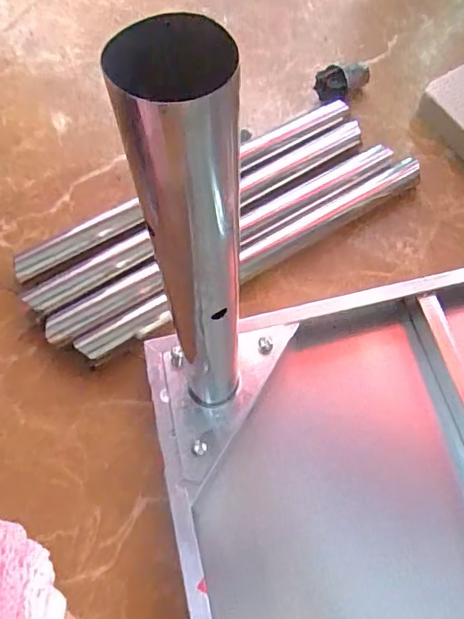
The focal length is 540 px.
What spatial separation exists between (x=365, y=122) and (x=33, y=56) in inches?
15.63

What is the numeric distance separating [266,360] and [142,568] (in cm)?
17.7

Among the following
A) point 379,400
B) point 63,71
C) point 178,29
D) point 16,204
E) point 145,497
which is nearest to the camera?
point 178,29

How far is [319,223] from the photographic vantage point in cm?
50.7

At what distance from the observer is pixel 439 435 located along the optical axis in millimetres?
475

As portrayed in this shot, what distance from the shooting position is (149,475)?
44.1cm

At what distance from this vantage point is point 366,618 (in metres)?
0.444

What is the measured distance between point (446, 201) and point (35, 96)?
18.35 inches

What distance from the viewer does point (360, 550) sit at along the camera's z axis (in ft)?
1.517

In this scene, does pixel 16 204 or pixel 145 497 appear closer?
pixel 145 497

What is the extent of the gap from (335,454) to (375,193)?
255 mm

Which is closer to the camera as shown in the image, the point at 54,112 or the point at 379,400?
the point at 379,400

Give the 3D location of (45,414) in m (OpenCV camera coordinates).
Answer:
(-0.154, 0.086, 0.465)

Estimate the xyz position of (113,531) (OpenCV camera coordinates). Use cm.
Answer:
(-8.8, 16.7, 42.6)

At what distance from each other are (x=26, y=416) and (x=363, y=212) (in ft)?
1.170

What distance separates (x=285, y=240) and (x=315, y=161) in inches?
4.04

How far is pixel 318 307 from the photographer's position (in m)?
0.450

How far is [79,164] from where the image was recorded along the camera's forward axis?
565 mm

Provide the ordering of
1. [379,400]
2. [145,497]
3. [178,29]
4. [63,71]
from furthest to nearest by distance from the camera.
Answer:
[63,71], [379,400], [145,497], [178,29]

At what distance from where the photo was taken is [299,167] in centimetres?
53.5

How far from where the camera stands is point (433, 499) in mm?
459

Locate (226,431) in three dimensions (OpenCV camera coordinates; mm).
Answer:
(-4, 91, 412)
